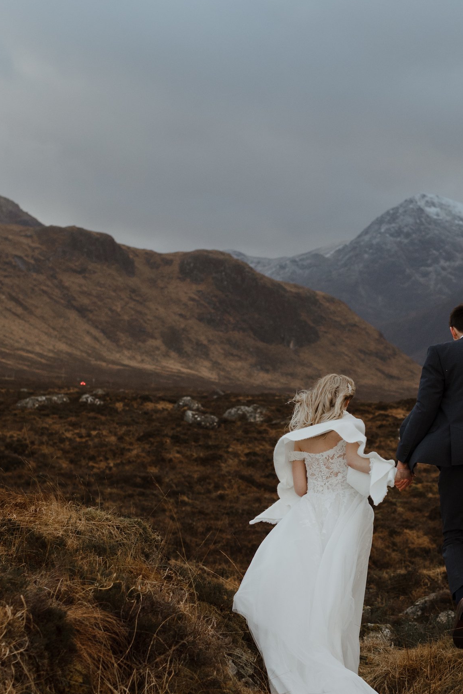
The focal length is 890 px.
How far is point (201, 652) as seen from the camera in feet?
12.7

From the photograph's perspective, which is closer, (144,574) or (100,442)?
(144,574)

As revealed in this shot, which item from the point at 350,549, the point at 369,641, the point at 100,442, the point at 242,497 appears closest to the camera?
the point at 350,549

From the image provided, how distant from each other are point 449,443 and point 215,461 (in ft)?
55.0

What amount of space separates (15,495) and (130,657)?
272 centimetres

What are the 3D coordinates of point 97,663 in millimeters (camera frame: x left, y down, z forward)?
(500, 1197, 3319)

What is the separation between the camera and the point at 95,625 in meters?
3.53

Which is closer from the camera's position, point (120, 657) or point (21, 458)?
point (120, 657)

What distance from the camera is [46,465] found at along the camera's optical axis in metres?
19.0

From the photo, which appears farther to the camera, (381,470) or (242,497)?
(242,497)

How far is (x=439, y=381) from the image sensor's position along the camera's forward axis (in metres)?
5.30

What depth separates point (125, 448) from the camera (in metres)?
22.6

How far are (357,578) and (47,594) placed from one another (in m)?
2.34

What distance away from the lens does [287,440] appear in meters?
5.54

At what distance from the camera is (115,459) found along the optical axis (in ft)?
69.3

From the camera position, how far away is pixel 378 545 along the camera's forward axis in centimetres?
1359

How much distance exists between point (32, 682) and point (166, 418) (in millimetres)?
25385

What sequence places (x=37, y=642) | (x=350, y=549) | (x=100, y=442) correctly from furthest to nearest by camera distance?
(x=100, y=442) → (x=350, y=549) → (x=37, y=642)

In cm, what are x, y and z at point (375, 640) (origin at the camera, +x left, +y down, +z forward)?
(-120, 246, 717)

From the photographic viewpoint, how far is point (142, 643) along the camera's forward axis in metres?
3.67

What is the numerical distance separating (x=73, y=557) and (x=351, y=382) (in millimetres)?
2204

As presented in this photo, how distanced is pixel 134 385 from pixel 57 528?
7332 centimetres

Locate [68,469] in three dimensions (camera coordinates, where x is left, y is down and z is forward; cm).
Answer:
(331, 258, 1852)
